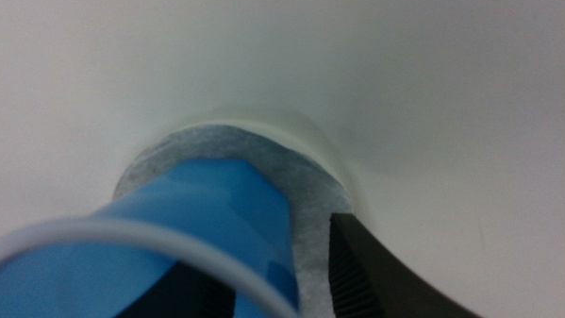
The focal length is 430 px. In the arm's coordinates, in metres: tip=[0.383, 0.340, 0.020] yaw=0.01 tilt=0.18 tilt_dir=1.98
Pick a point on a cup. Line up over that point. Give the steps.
Cup: pixel (220, 213)
Spot straight below the gripper: (288, 244)
Offset right in the image ≈ -0.020 m
Offset up in the image ≈ 0.013 m
Image right, in the arm's axes = (cos(yaw), sin(yaw)) = (cos(0.01), sin(0.01)) = (1.000, 0.010)
Image up, in the arm's axes = (-sin(yaw), cos(yaw)) = (-0.010, 1.000)
Move = offset right * image right + offset up * image up = -0.020 * (1.000, 0.010) + 0.013 * (-0.010, 1.000) = (-0.020, 0.013) m
New position = tip + move = (0.383, 0.340) + (-0.020, 0.013) = (0.363, 0.353) m
Length of the move = sqrt((-0.020)^2 + 0.013^2) = 0.024 m
Lined up to begin with (within 0.02 m)? 0.024 >= 0.02, so no
